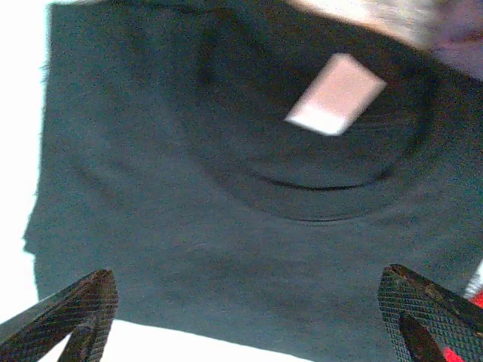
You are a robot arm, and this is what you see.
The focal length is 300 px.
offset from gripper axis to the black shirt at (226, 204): Left by 14 mm and down by 35 mm.
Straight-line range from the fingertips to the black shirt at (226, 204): 114 mm.
